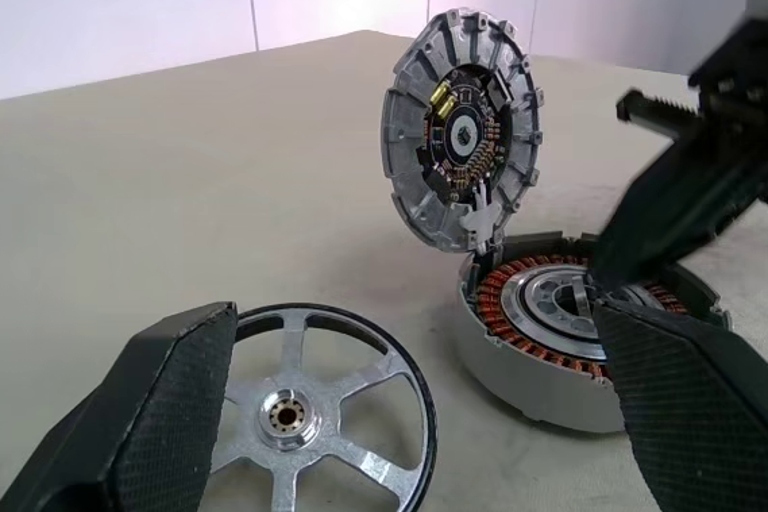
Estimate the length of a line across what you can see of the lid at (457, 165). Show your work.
True span ≈ 8.5 cm
Opposite edges: (449, 251), (473, 11)
Apparent span = √((473 - 449)² + (251 - 11)²) = 241 px
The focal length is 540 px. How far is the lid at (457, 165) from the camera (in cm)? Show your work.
Distance from the camera = focal length · true span / apparent span = 540 · 8.5 / 241 = 19.0 cm
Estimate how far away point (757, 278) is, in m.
0.244
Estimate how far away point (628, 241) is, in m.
0.176
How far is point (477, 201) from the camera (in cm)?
21.1
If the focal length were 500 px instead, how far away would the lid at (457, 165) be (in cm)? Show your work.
Distance from the camera = focal length · true span / apparent span = 500 · 8.5 / 241 = 17.6 cm
